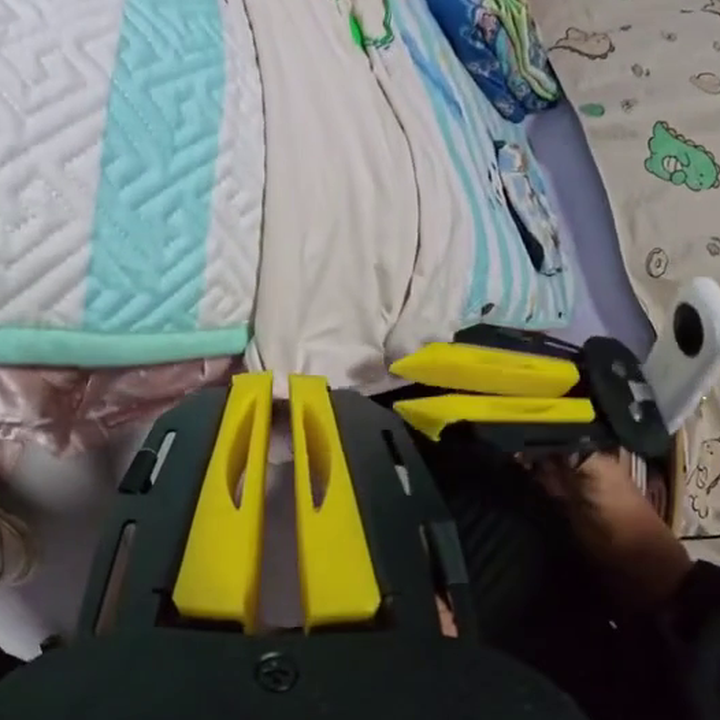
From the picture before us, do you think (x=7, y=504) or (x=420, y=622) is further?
(x=7, y=504)

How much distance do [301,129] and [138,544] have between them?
22.5cm

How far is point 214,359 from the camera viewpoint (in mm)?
216

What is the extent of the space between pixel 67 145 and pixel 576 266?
50.62 inches

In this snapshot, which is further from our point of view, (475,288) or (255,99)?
(475,288)

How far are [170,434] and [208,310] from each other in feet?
0.353

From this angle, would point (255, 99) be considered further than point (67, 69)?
Yes

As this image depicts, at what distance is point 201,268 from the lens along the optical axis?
0.172 m

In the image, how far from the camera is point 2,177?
0.276ft

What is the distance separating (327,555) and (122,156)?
0.159 m

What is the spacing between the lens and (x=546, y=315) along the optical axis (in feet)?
2.930

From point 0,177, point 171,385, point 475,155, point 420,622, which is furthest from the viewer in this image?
point 475,155

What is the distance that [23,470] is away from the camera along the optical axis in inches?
16.25

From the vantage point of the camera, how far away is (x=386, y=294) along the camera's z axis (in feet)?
0.985

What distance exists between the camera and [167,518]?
0.068 meters

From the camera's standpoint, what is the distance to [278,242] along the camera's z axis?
0.203 m

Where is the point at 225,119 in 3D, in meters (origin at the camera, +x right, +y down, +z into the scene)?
(-0.062, -0.121, 0.162)

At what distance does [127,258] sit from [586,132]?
1251mm

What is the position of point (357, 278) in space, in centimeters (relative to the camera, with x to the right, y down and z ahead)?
(0.0, -5.6, 26.4)

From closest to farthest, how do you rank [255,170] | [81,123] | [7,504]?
[81,123] < [255,170] < [7,504]

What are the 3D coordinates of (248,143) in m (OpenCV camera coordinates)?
(-0.053, -0.113, 0.175)

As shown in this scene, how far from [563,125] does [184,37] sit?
52.15 inches

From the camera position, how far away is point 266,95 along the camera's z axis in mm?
183
